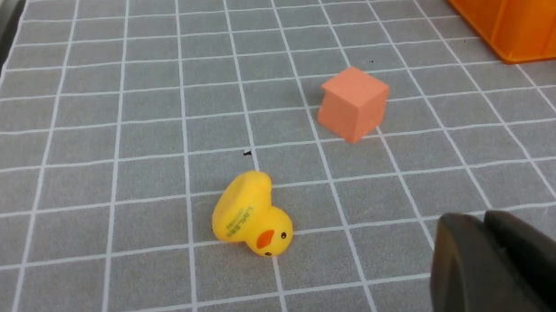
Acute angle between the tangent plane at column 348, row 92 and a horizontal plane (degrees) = 2
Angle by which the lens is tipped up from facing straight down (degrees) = 46
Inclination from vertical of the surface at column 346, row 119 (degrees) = 1
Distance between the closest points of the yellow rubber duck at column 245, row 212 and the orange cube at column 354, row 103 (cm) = 9.7
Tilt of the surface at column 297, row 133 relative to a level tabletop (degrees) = 0
